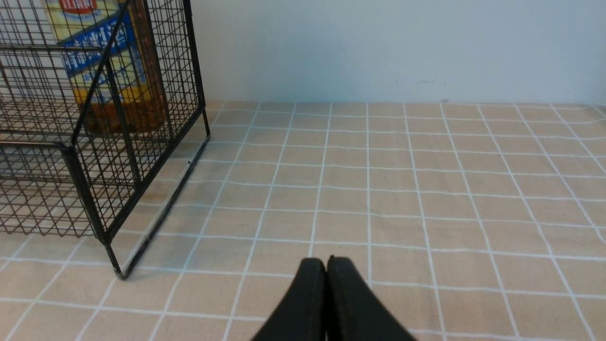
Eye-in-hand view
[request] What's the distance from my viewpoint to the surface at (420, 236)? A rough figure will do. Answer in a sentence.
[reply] Seen from the camera, the surface at (420, 236) lies at a depth of 15 inches.
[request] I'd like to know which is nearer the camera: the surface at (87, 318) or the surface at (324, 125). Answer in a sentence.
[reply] In this photo, of the surface at (87, 318) and the surface at (324, 125), the one closer to the camera is the surface at (87, 318).
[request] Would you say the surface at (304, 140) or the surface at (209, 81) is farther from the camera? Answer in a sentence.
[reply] Ranking the surface at (304, 140) and the surface at (209, 81) by depth, the farther comes out as the surface at (209, 81).
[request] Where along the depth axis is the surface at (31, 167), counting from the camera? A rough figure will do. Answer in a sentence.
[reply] Looking through the camera, the surface at (31, 167) is about 19 inches away.
